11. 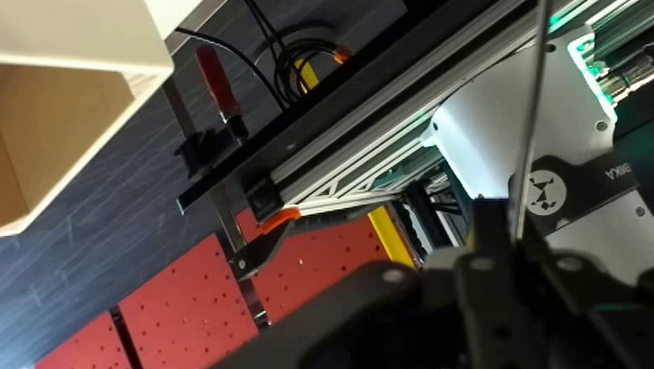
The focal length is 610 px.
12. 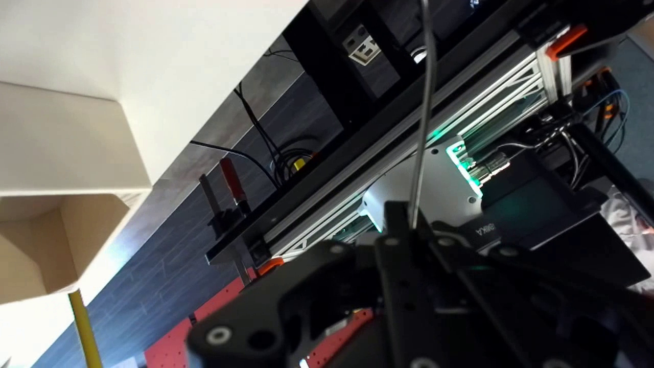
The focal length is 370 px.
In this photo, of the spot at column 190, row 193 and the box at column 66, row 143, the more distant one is the spot at column 190, row 193.
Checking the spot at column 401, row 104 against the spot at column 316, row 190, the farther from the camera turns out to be the spot at column 316, row 190.
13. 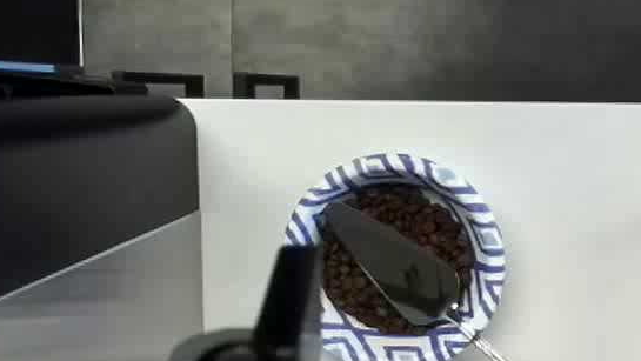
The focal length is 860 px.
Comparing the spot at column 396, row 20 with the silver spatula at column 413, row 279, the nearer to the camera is the silver spatula at column 413, row 279.
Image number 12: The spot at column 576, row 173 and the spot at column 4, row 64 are 0.80m apart.
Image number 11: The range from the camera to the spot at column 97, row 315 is 4.86m.
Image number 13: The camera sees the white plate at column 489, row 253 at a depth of 0.57m.
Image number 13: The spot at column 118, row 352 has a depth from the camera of 0.57m.
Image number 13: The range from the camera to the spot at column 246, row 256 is 0.63m.
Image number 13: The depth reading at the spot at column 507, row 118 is 0.59m.
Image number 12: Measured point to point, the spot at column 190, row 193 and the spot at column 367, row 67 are 1.31m apart.
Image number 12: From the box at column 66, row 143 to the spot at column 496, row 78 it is 0.38m.
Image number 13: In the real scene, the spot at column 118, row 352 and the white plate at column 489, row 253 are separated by 0.25m, point to point.
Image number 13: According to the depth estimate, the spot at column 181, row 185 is 0.60m from the camera.
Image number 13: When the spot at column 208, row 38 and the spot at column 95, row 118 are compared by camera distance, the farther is the spot at column 208, row 38.
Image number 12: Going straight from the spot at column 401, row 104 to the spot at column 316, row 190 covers 0.16m.
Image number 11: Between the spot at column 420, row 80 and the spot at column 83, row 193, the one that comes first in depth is the spot at column 420, row 80.
